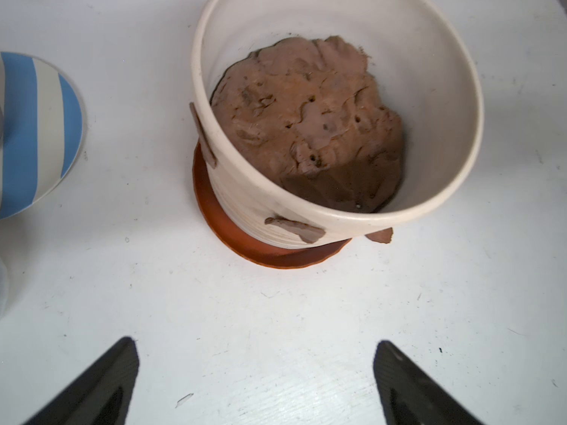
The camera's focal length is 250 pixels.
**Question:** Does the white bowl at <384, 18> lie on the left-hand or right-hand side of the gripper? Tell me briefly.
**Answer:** right

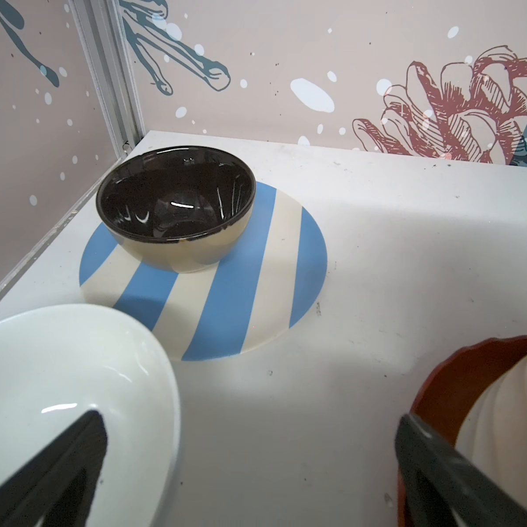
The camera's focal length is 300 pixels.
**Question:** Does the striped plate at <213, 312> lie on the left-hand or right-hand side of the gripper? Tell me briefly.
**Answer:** left

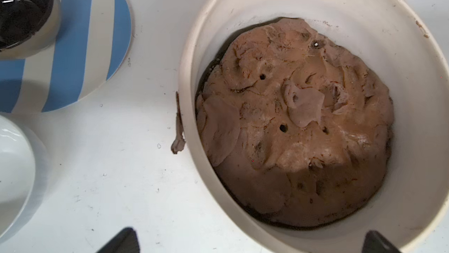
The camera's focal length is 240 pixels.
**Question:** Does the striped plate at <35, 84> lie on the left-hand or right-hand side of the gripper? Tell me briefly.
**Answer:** left

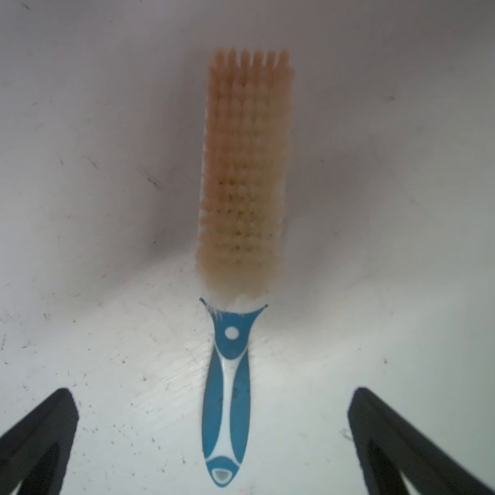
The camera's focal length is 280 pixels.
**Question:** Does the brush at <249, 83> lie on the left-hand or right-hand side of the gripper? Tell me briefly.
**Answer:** right

